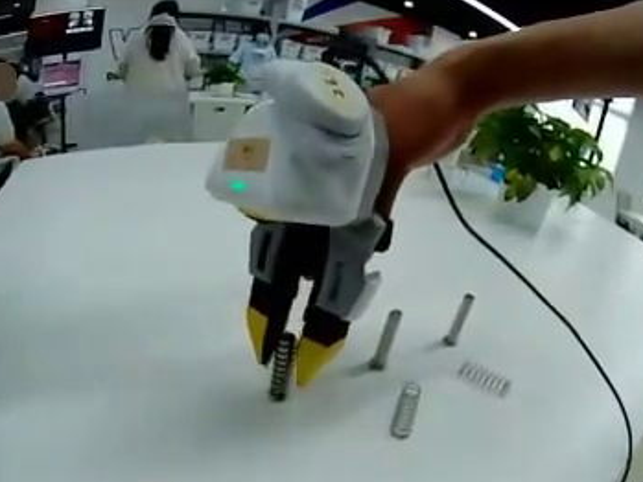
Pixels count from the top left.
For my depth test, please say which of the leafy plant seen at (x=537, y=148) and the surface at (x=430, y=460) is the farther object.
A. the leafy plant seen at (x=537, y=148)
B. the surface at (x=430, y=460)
A
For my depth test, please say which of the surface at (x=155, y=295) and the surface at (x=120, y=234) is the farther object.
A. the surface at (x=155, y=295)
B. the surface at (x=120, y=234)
B
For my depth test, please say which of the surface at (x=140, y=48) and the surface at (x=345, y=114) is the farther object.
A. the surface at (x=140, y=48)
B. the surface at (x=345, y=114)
A
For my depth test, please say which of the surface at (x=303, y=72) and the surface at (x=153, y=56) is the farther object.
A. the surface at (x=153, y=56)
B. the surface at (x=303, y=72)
A
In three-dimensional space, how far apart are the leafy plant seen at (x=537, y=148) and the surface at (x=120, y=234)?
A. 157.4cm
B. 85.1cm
B
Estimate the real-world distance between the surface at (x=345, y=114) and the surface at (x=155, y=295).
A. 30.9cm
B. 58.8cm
A
